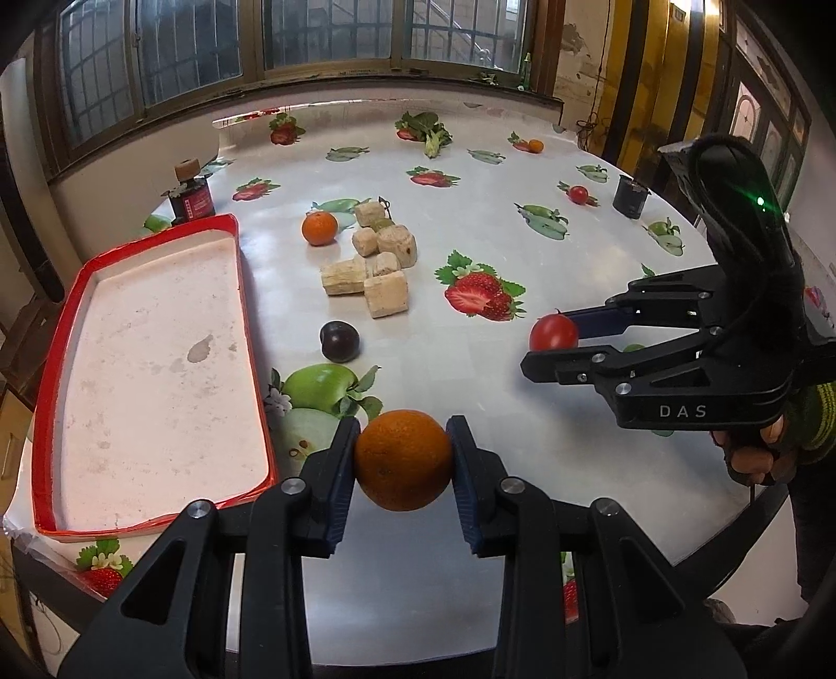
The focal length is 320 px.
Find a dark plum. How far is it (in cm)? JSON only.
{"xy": [340, 341], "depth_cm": 20.7}
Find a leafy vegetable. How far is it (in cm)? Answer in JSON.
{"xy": [431, 136], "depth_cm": 52.0}
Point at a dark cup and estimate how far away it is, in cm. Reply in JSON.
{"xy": [633, 196], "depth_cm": 40.4}
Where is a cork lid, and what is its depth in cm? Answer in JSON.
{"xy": [187, 170], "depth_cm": 29.2}
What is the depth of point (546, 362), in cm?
16.0
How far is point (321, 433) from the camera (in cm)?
18.5
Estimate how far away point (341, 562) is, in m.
0.136
